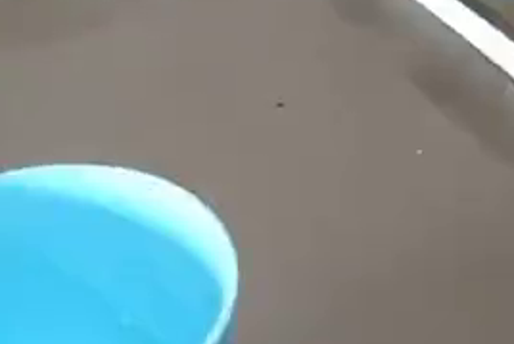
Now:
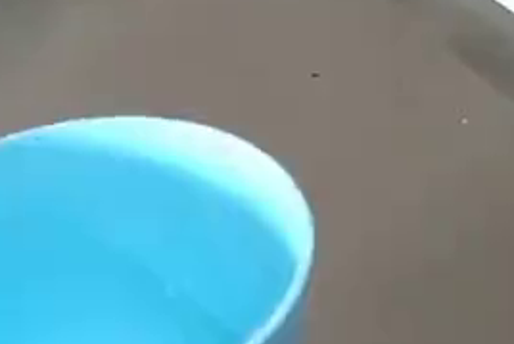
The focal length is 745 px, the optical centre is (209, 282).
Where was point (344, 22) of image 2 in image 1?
[310, 51]
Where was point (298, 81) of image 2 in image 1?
[264, 110]
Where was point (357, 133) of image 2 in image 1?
[318, 162]
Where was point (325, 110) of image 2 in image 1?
[288, 139]
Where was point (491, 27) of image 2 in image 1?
[450, 58]
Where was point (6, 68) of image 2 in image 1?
out of view
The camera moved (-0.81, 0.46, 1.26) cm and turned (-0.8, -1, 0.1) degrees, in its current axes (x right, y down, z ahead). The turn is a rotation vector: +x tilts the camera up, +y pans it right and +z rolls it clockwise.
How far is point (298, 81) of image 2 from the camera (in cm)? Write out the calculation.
Match in image 1: (264, 110)
Lens distortion: small
Corrected for the turn = (264, 110) rotated by (0.8, 1, -0.1) degrees = (277, 99)
Parallax in x = 277 − 298 = -21 px
Pixels from centre = 277 − 209 = 68 px
Depth = (focal length × move right − pixels from centre × move ahead) ÷ parallax = (745 × (-0.81) − 68 × 1.26) ÷ (-21) = (-603.45 − 85.68) ÷ (-21) = -689.13 ÷ (-21) = 32.8 cm
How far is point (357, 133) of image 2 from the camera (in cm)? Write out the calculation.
Match in image 1: (318, 162)
Lens distortion: small
Corrected for the turn = (318, 162) rotated by (0.8, 1, -0.1) degrees = (331, 151)
Parallax in x = 331 − 357 = -26 px
Pixels from centre = 331 − 209 = 122 px
Depth = (focal length × move right − pixels from centre × move ahead) ÷ parallax = (745 × (-0.81) − 122 × 1.26) ÷ (-26) = (-603.45 − 153.72) ÷ (-26) = -757.17 ÷ (-26) = 29.1 cm
